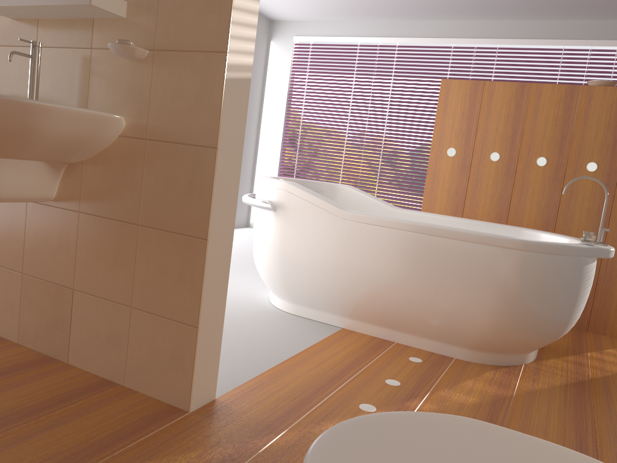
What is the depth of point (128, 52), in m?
1.593
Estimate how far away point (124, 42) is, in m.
1.593
